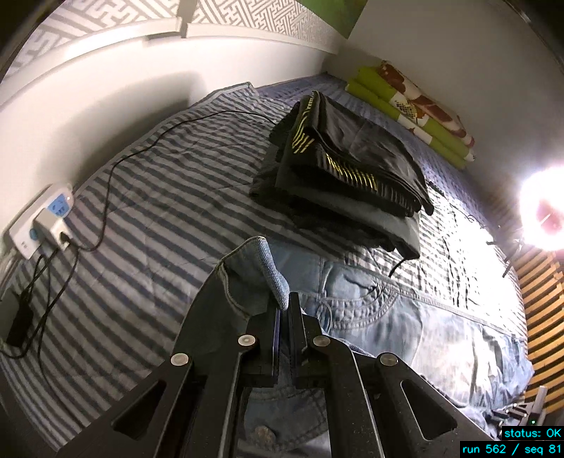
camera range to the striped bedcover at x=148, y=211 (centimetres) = 25.5
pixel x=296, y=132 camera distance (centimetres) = 22.9
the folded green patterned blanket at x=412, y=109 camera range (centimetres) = 85.9
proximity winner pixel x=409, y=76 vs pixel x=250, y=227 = pixel x=250, y=227
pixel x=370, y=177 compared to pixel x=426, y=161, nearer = pixel x=370, y=177
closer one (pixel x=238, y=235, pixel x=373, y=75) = pixel x=238, y=235
